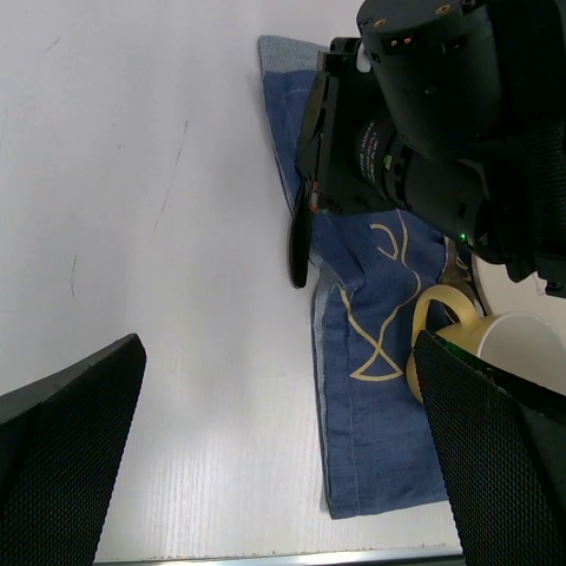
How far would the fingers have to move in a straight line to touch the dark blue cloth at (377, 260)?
21.0 centimetres
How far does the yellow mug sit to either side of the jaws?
16.7 centimetres right
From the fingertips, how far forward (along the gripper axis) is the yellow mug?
9.3 centimetres
